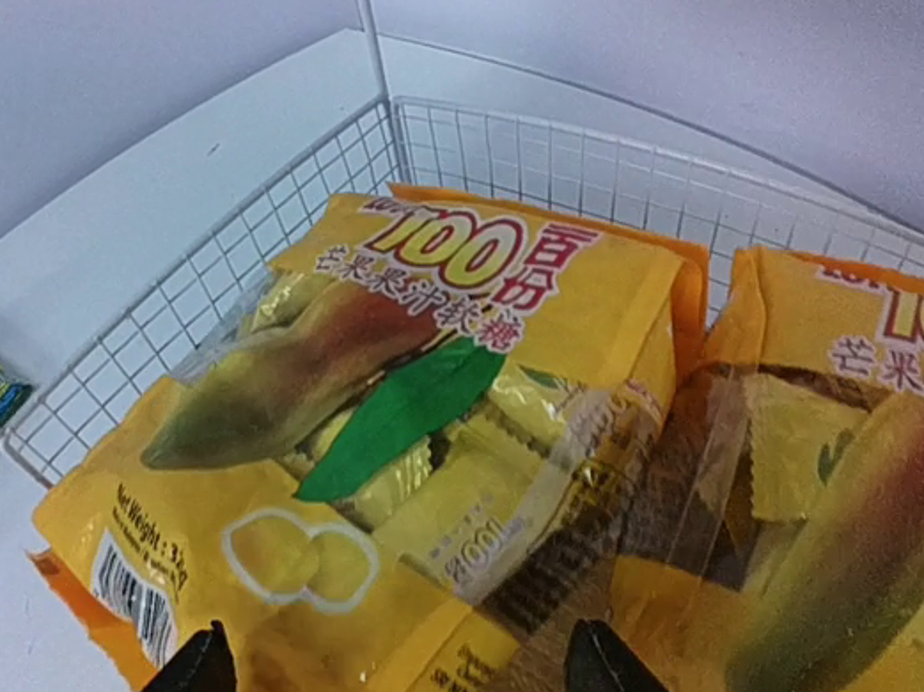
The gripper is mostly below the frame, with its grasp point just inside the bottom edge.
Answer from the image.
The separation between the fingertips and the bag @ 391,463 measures 5 centimeters.
